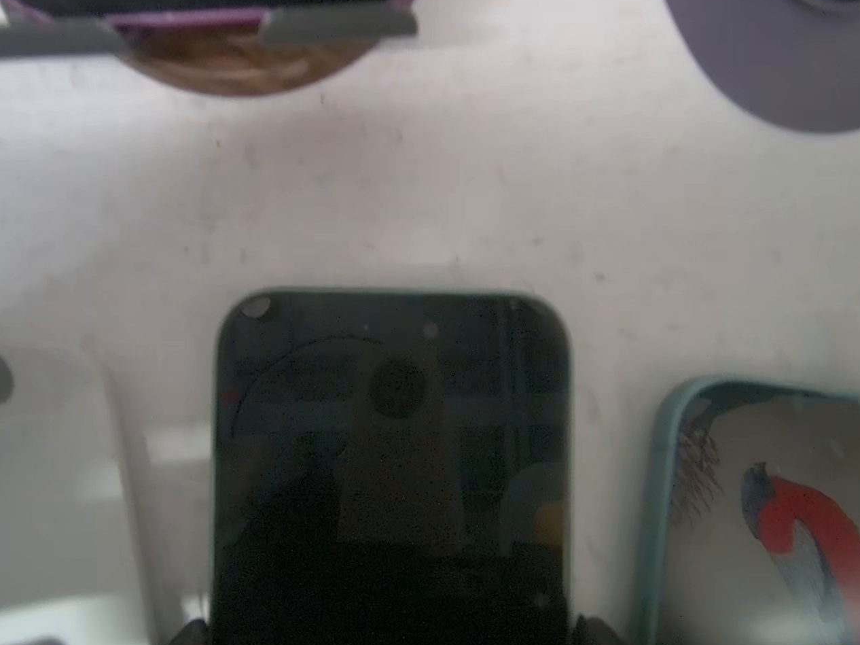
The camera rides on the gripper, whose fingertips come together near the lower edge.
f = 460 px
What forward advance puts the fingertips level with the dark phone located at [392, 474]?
0.008 m
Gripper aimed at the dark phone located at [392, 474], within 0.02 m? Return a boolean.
false
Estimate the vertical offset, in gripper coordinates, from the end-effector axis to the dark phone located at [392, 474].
up 0.034 m
